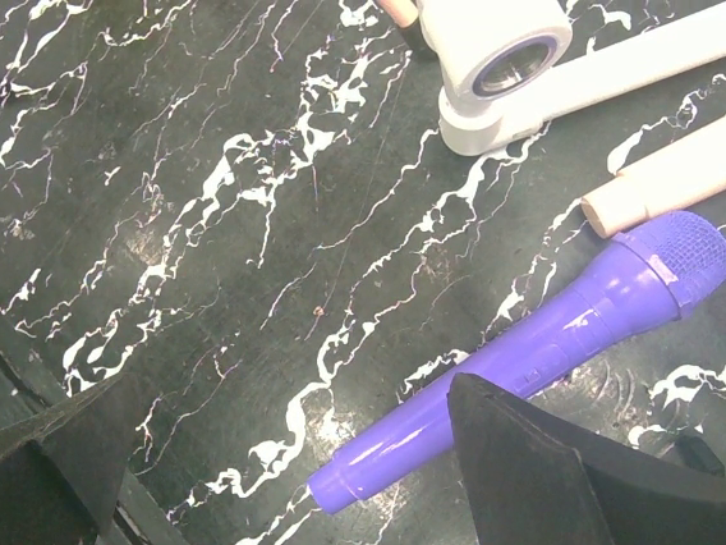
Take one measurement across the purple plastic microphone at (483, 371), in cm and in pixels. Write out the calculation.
Real size ≈ 21.2 cm
Edge pixels: (332, 458), (721, 236)
Size in pixels = √((721 − 332)² + (458 − 236)²) = 448 px
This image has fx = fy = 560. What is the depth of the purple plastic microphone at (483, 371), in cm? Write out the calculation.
Depth = focal length × real size / size in pixels = 560 × 21.2 / 448 = 26.5 cm
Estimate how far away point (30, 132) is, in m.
0.419
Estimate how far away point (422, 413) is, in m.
0.285
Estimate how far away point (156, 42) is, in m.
0.394
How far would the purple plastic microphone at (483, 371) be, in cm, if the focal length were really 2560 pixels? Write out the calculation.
Depth = focal length × real size / size in pixels = 2560 × 21.2 / 448 = 121.1 cm
